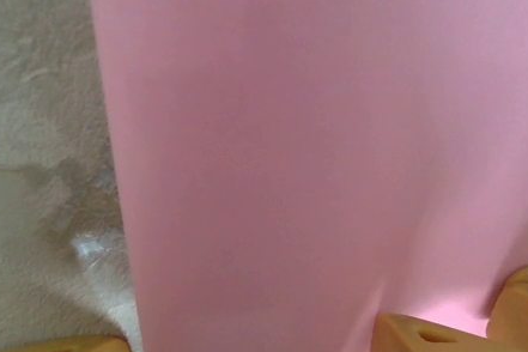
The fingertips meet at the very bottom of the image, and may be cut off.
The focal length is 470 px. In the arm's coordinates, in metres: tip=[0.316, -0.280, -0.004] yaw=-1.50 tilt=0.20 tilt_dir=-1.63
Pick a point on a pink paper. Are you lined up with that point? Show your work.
Pink paper: at (362, 80)
Spot straight below the gripper: (237, 337)
Gap right in the image ≈ 0.020 m
Gap up in the image ≈ 0.053 m
Image right, in the arm's axes = (cos(yaw), sin(yaw)) = (cos(-1.50), sin(-1.50)) = (0.071, -0.997)
Image up, in the arm's axes = (-sin(yaw), cos(yaw)) = (0.997, 0.071)
Move = gap right × image right + gap up × image up = 0.020 × (0.071, -0.997) + 0.053 × (0.997, 0.071) = (0.054, -0.016) m
Goal = tip + move = (0.316, -0.280) + (0.054, -0.016) = (0.370, -0.296) m
Distance to move = √(0.054² + (-0.016)²) = 0.056 m
Lined up (within 0.02 m)? 0.056 ≥ 0.02, so no
